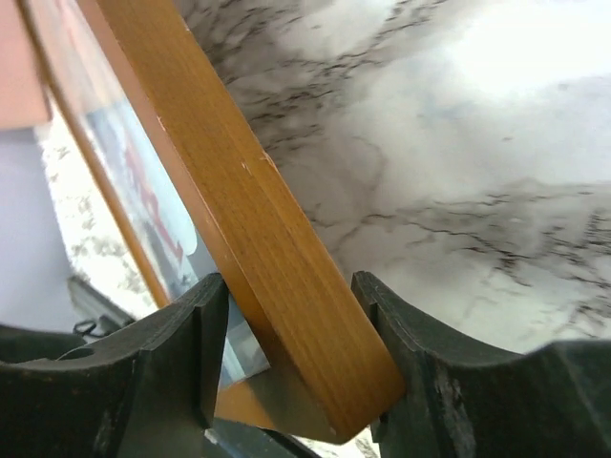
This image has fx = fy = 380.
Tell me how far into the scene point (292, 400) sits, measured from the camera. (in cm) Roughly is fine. 11 cm
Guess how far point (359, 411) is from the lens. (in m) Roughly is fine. 0.09 m
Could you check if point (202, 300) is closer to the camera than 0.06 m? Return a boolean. false
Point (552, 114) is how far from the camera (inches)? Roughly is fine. 5 in
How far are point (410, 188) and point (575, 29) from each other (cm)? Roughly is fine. 8 cm
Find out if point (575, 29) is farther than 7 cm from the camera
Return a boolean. true
